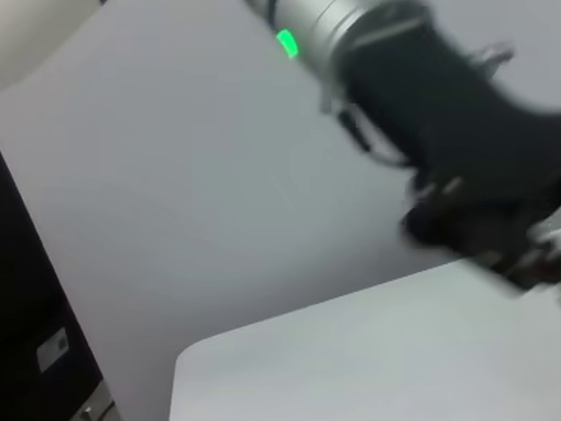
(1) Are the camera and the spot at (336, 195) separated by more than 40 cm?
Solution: Yes
